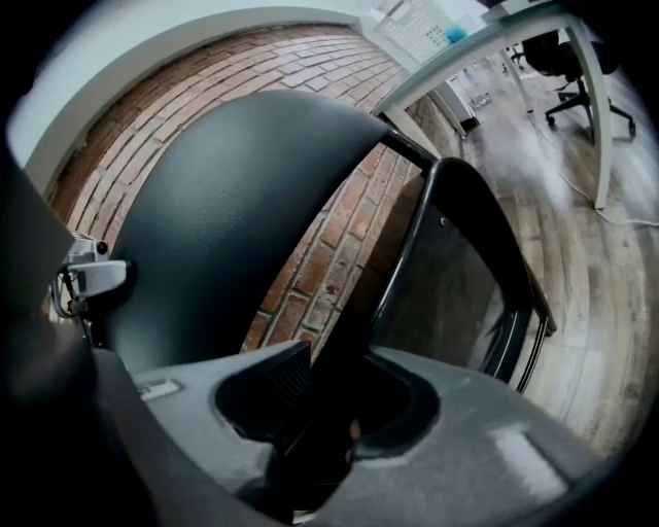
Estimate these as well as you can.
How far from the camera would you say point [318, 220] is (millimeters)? 336mm.
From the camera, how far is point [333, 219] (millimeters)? Around 351mm.
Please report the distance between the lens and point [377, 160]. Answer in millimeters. Looks like 424mm.
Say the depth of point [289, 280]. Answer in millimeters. Roughly 306mm from the viewpoint.
